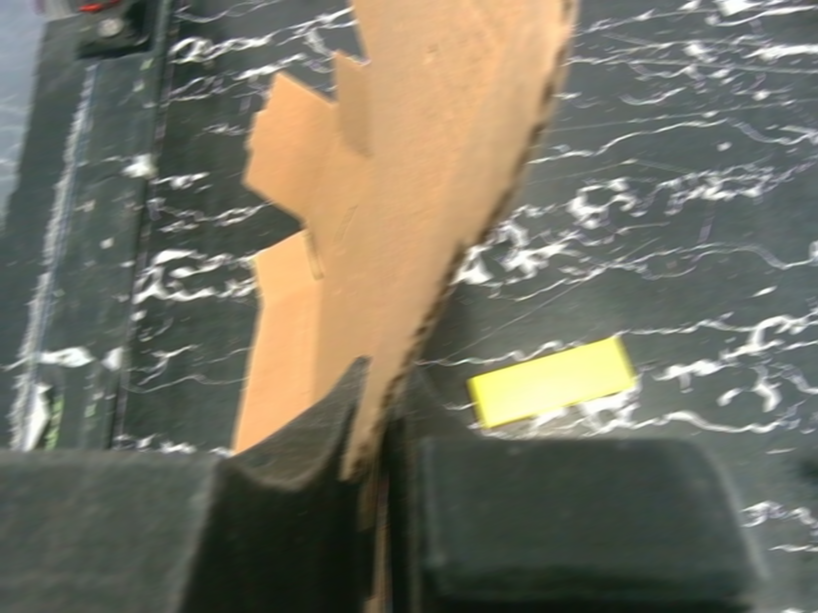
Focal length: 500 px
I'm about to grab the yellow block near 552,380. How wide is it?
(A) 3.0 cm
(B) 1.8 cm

A

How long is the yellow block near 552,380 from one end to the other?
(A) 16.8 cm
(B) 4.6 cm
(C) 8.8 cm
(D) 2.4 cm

C

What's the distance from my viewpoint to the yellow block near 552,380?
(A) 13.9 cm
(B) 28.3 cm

B

